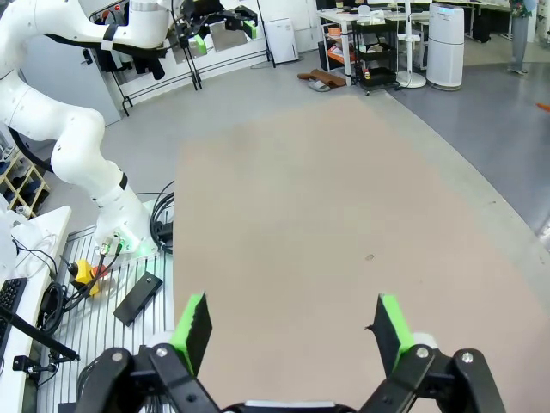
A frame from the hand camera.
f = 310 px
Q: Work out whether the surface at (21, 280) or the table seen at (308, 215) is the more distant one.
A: The surface at (21, 280)
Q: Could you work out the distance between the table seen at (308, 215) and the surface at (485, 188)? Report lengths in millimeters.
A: 1671 mm
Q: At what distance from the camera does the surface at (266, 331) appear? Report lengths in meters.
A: 0.451 m
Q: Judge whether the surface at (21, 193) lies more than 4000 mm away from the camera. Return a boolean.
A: False
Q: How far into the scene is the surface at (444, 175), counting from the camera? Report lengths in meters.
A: 1.792 m
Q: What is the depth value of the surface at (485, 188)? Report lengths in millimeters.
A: 1648 mm
